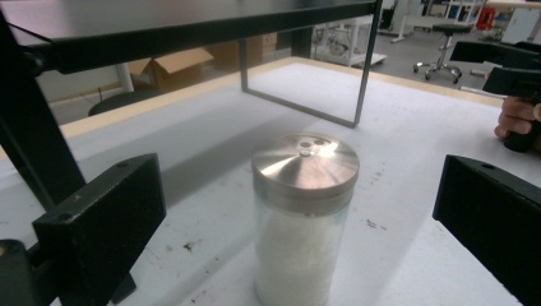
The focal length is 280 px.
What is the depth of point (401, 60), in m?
3.386
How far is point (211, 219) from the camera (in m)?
0.227
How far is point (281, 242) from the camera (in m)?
0.129
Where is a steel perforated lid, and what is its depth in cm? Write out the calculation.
Position in the image: (305, 163)
Edges: (254, 173), (357, 173)
Size in the image = 357 - 254 = 103 px
Physical size ~ 4.3 cm
Depth = focal length * physical size / size in the image = 280 * 4.3 / 103 = 11.7 cm
